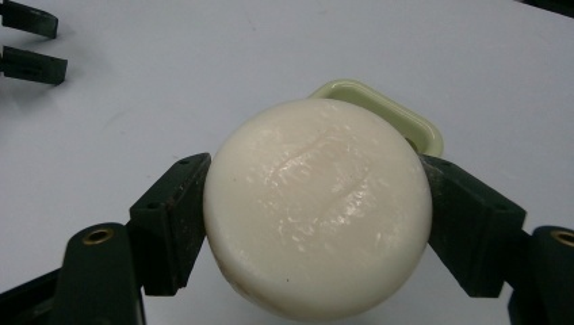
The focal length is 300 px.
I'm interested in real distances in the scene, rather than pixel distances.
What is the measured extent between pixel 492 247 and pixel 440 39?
0.25 meters

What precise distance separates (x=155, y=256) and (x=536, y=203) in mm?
211

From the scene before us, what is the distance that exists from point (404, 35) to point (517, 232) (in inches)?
9.65

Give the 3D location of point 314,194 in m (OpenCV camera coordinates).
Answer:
(0.007, 0.008, 0.074)

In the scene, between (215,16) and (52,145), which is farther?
(215,16)

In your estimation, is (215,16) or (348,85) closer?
(348,85)

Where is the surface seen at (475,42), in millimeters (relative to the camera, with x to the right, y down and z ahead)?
(165, -105, 255)

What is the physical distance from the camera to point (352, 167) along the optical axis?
0.08m

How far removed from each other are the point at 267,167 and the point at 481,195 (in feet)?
0.17

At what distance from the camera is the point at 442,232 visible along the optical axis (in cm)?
8.3

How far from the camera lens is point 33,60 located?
0.773ft

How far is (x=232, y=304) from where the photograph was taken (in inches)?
6.19

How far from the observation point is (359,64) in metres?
0.25

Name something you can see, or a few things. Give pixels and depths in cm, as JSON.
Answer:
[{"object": "round cream-white soap bar", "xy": [318, 206], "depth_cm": 7.3}]

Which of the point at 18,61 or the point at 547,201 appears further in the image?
the point at 18,61

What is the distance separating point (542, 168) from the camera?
0.615ft

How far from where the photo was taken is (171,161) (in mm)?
209

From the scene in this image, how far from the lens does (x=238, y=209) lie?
0.244 feet
